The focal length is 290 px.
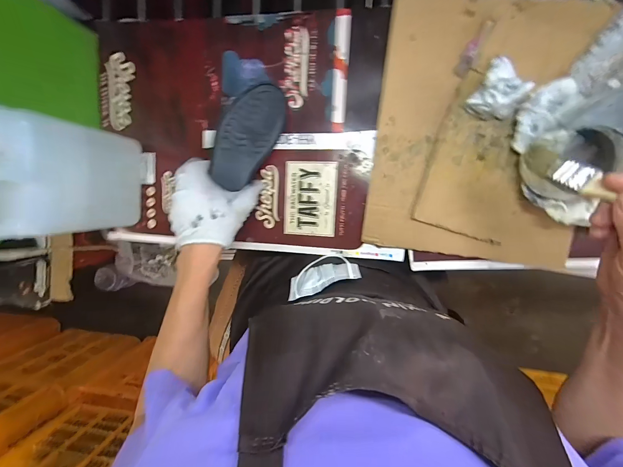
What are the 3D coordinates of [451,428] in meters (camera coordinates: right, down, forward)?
(0.087, 0.121, 0.181)

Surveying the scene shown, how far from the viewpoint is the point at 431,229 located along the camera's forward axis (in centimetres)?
37.8

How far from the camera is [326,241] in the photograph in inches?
16.44

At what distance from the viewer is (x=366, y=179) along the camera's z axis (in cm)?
39.4

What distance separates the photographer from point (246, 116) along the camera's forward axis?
1.282ft

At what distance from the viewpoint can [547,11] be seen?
0.35 metres

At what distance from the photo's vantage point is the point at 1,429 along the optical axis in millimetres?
888

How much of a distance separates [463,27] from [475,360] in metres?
0.37

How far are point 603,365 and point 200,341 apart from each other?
41.5cm

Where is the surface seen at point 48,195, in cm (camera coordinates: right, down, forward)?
(-27.7, -4.0, 30.7)

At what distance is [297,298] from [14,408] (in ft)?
3.88

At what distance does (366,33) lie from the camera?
379 mm

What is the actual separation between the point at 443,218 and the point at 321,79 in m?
0.25

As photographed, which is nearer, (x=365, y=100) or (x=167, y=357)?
(x=167, y=357)

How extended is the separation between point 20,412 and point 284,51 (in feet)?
4.38

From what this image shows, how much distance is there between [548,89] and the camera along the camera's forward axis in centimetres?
33.4

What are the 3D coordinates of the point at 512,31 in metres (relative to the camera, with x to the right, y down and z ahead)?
(0.238, -0.239, 0.345)

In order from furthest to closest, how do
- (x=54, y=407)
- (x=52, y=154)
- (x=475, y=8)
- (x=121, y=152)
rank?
(x=54, y=407) → (x=121, y=152) → (x=475, y=8) → (x=52, y=154)

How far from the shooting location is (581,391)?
292 millimetres

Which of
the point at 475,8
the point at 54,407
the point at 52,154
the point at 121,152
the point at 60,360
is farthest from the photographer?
the point at 60,360

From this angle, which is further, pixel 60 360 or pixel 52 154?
pixel 60 360

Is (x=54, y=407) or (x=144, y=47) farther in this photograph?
(x=54, y=407)

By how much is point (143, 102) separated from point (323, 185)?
0.30 meters
